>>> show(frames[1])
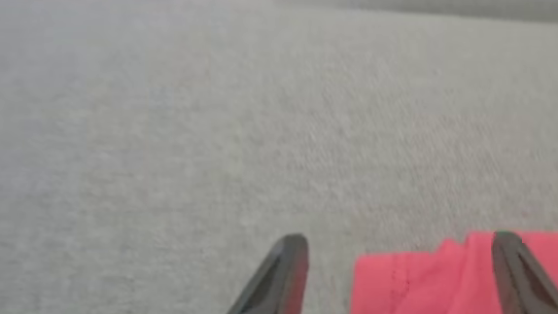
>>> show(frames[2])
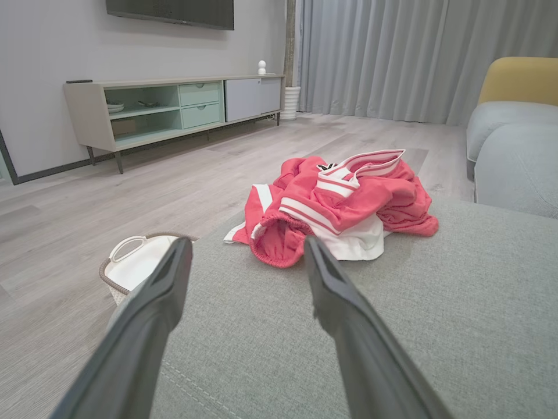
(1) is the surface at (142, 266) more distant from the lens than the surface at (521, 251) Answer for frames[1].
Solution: yep
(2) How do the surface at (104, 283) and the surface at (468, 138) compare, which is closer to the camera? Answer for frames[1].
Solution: the surface at (104, 283)
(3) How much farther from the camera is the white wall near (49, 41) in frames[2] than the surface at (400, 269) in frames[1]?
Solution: 1.293 m
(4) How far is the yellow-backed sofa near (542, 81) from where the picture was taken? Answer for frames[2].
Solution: approximately 2.254 m
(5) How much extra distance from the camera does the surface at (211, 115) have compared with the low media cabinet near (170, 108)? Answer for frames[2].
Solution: approximately 0.309 m
